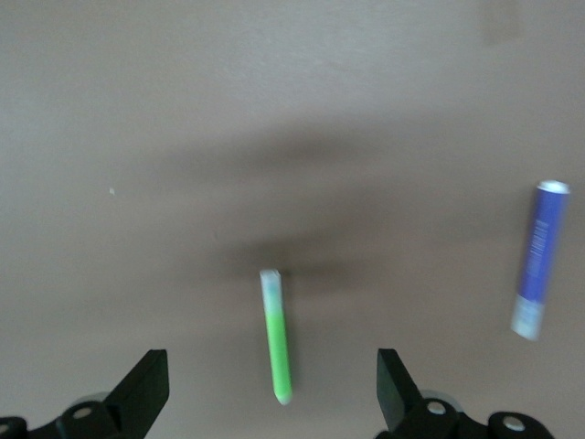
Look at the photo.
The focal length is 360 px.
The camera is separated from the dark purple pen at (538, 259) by 27 cm.
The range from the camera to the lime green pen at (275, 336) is 31 cm.
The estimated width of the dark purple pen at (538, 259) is 2 cm.
